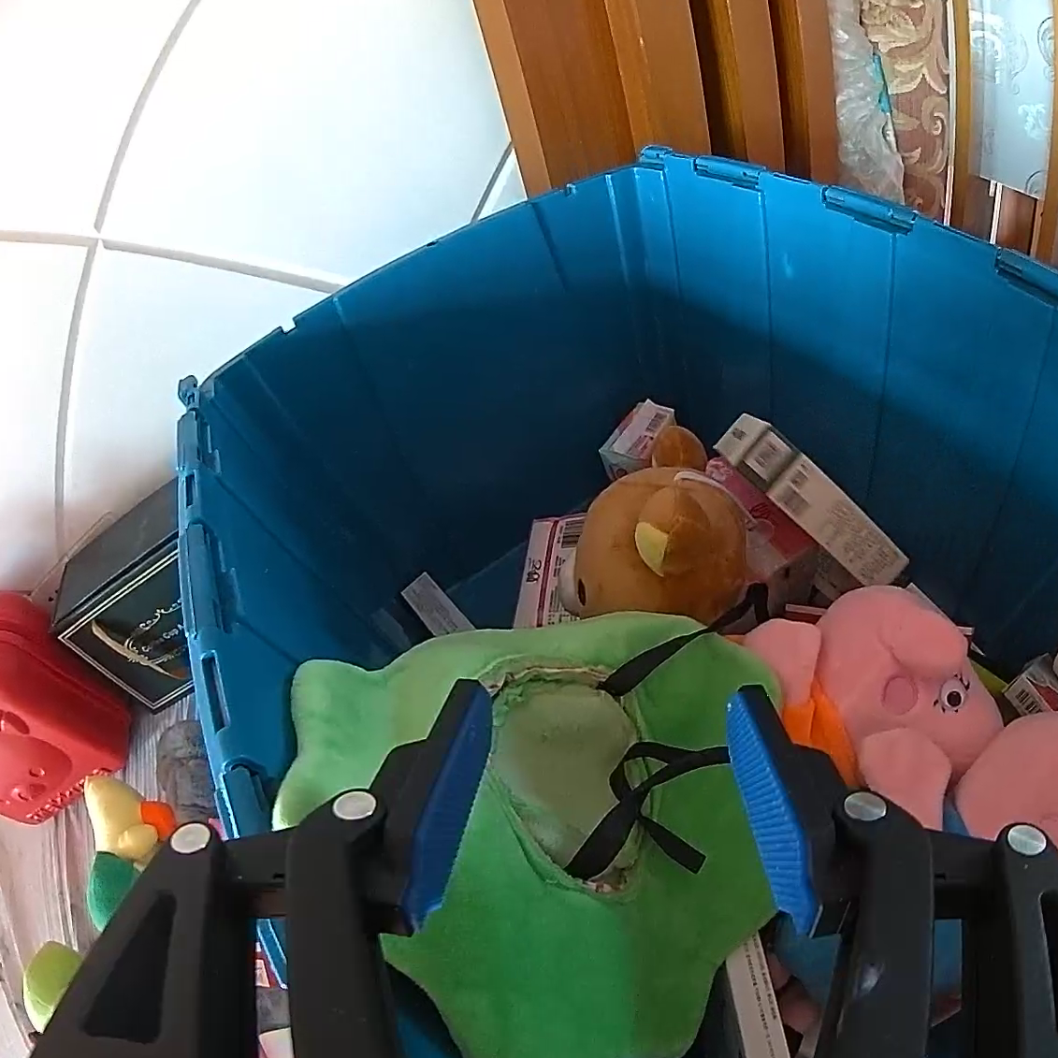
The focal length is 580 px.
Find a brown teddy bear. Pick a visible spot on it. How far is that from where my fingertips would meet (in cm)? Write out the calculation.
Where the fingertips would meet: at (602, 698), depth: about 13.1 cm
Brown teddy bear: at (660, 538), depth: about 25.6 cm
Ahead = object depth - fingertip depth = 25.6 - 13.1 = 12.5 cm
Right of the fingertips: about 2.6 cm
Down from the fingertips: about -3.9 cm
Distance = sqrt(ahead^2 + right^2 + down^2) = sqrt(12.5^2 + 2.6^2 + (-3.9)^2) = 13.3 cm
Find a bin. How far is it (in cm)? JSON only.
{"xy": [390, 437], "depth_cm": 41.5}
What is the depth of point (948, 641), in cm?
21.9
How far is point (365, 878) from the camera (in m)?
0.063
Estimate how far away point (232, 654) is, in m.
0.152
